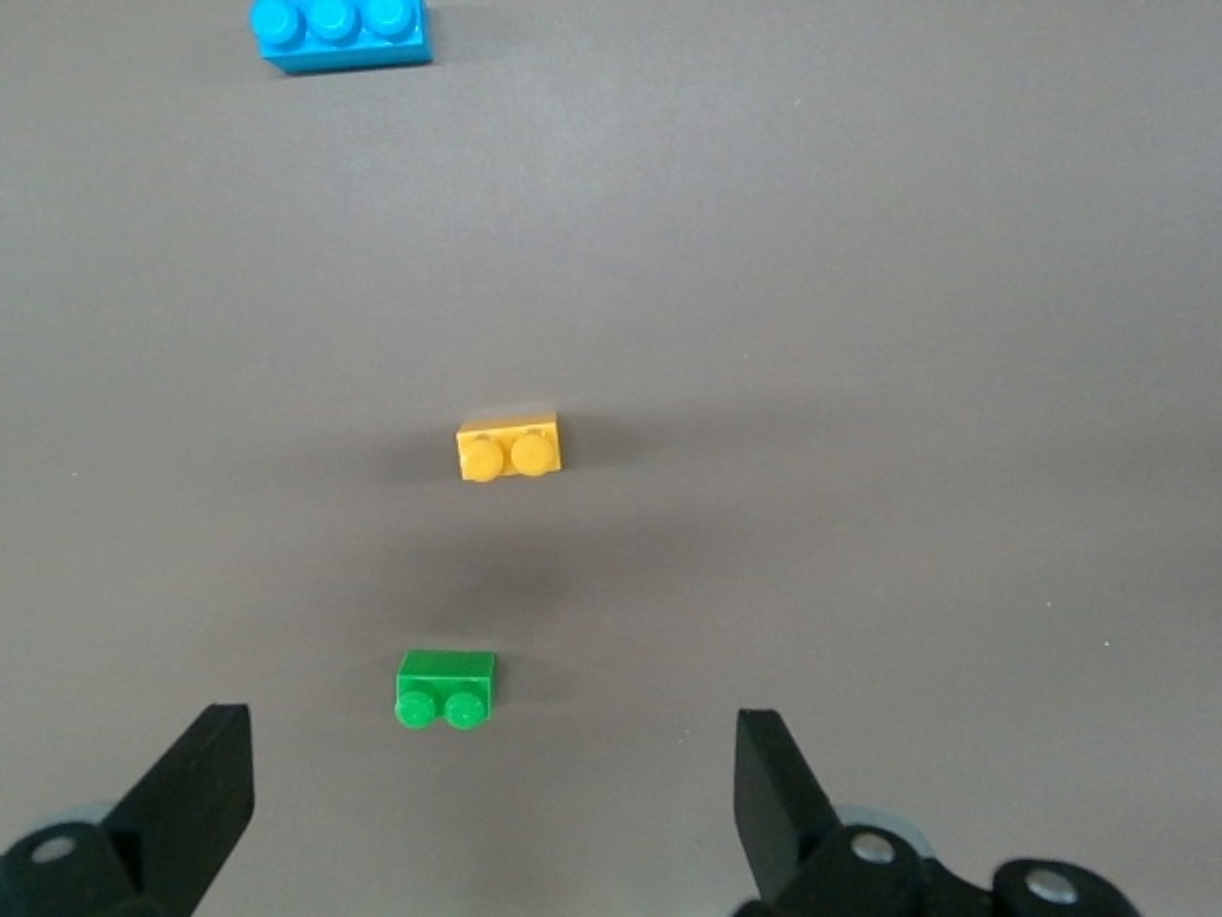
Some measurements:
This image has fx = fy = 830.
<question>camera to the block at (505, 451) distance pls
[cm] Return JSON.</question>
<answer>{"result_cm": 52}</answer>
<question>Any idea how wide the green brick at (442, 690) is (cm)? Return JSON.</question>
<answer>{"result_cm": 7}</answer>
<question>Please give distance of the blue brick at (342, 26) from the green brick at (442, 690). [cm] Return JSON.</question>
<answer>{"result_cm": 41}</answer>
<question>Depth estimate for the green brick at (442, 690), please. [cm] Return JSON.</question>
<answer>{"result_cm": 54}</answer>
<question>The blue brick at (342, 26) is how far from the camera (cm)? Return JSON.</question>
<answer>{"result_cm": 45}</answer>
